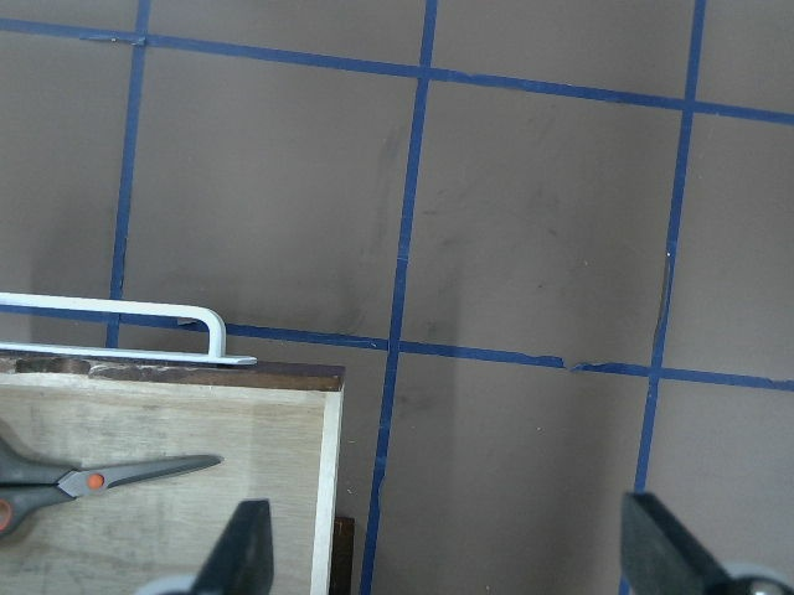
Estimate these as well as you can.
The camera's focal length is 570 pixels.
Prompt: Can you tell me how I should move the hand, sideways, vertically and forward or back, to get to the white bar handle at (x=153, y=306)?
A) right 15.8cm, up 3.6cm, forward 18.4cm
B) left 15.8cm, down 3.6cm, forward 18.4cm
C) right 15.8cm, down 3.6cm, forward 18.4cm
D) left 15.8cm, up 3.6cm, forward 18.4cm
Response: D

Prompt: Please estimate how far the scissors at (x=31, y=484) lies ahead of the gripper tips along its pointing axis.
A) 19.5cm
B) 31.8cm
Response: A

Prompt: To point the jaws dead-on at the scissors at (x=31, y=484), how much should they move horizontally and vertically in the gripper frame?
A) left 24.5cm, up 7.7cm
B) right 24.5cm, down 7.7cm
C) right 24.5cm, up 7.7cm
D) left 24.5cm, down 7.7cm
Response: D

